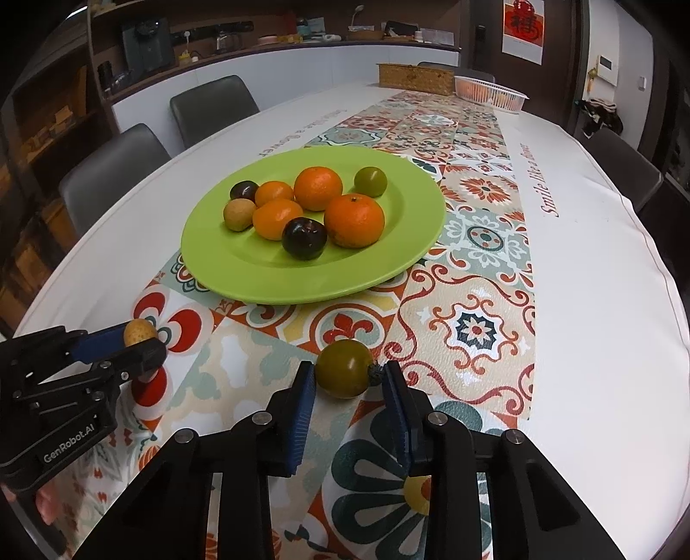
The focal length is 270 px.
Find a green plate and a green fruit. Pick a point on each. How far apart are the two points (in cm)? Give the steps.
Green plate: pixel (245, 267), depth: about 16.5 cm
Green fruit: pixel (370, 179), depth: about 20.7 cm
Difference in the image plane: about 11.6 cm
Depth difference = 20.7 - 16.5 = 4.2 cm
Distance = sqrt(difference in the image plane^2 + depth difference^2) = sqrt(11.6^2 + 4.2^2) = 12.3 cm
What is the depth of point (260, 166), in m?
0.252
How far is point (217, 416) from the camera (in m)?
0.118
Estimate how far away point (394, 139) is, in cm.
33.1
